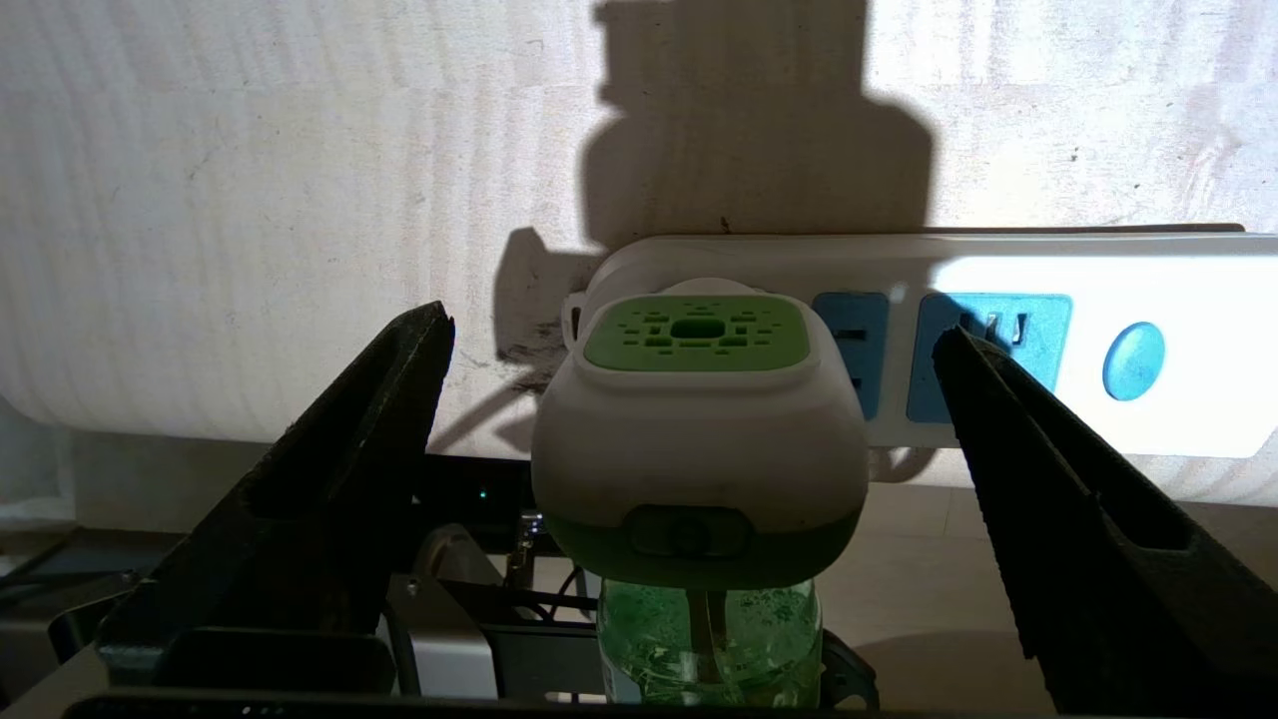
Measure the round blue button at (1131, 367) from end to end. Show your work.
Real size ≈ 1.9 cm
Edges: (1115, 399), (1153, 324)
Apparent size = √((1153 − 1115)² + (399 − 324)²) = 84 px
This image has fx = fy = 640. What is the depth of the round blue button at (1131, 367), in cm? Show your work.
Depth = focal length × real size ÷ apparent size = 640 × 1.9 ÷ 84 = 14.5 cm
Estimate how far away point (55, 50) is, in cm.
19.8
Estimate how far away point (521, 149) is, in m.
0.20
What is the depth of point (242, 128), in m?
0.21
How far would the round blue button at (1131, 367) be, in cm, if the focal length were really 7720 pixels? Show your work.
Depth = focal length × real size ÷ apparent size = 7720 × 1.9 ÷ 84 = 174.6 cm
